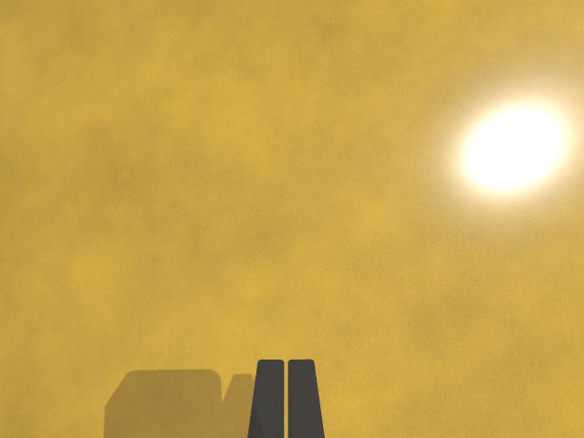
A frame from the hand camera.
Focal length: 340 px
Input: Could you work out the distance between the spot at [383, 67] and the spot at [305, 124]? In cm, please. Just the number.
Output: 4.4
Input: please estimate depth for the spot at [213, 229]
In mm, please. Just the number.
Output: 158
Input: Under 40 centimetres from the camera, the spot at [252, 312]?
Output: Yep.
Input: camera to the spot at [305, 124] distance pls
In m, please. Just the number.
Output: 0.158
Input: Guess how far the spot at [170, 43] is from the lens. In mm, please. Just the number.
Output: 178
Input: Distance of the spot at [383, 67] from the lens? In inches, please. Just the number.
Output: 6.1
